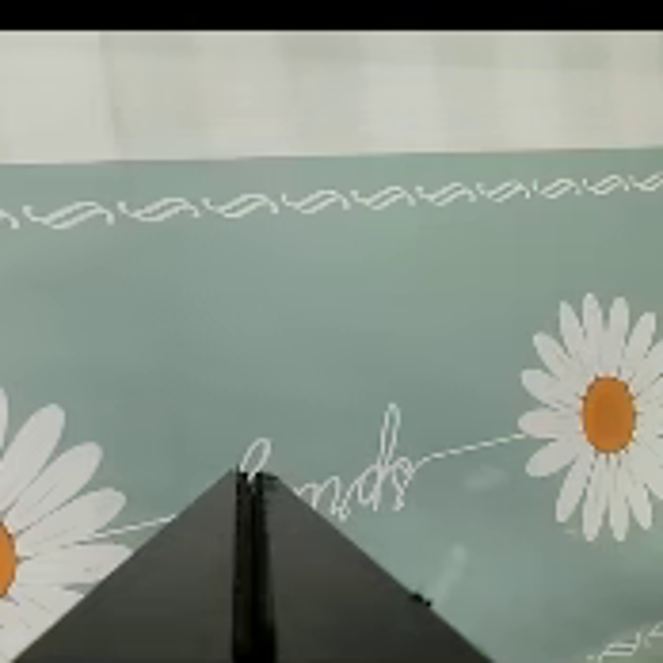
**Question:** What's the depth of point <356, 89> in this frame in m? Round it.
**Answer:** 0.40m.

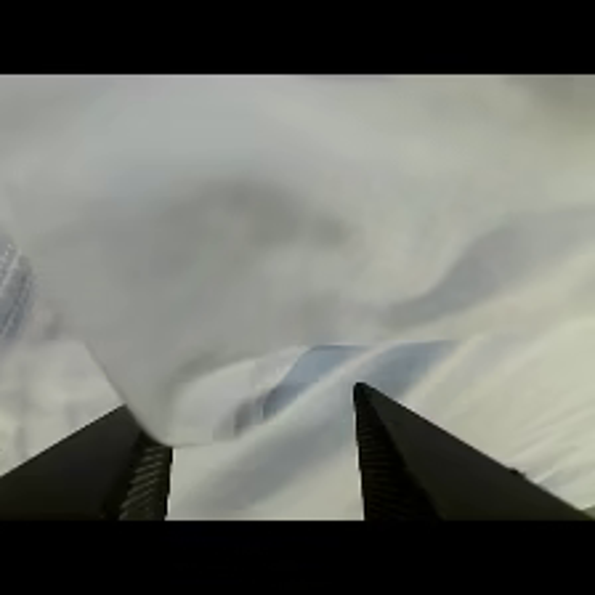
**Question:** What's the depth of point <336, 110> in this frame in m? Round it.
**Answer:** 0.17m.

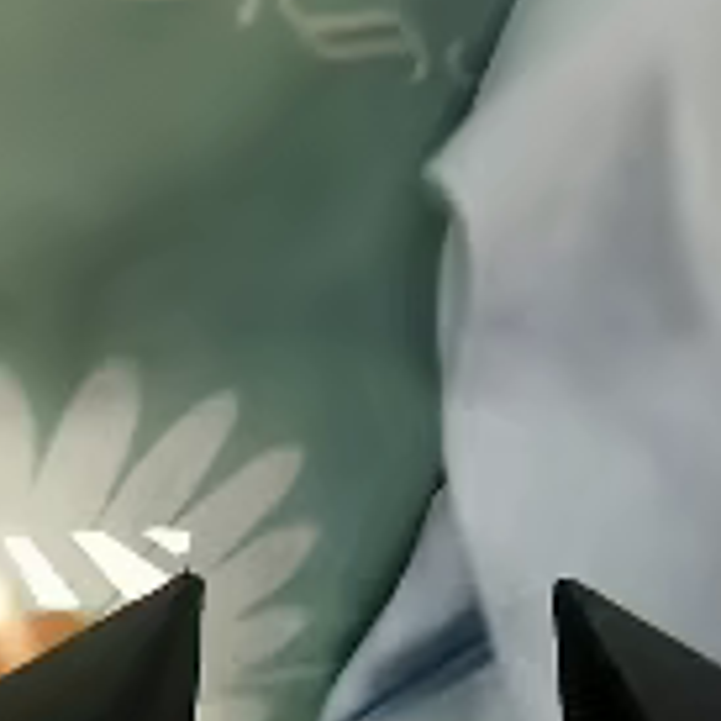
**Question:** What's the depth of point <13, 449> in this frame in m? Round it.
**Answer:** 0.18m.

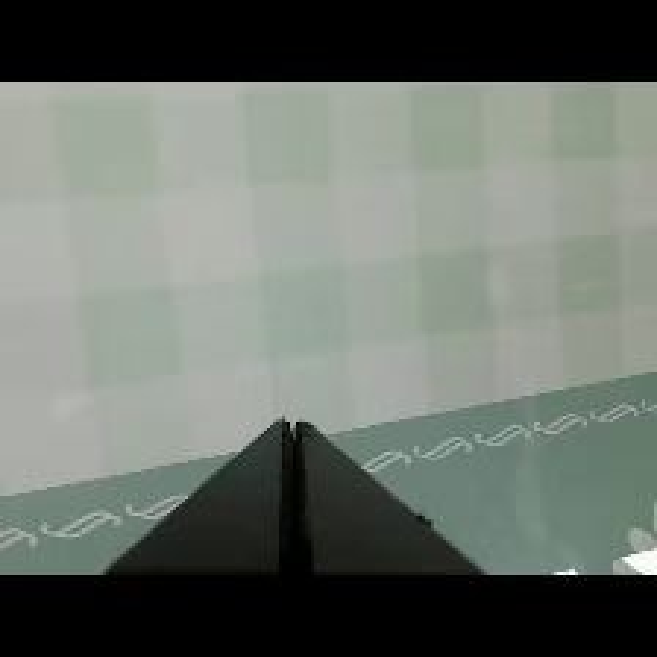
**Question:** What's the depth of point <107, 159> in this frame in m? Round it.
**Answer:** 0.29m.

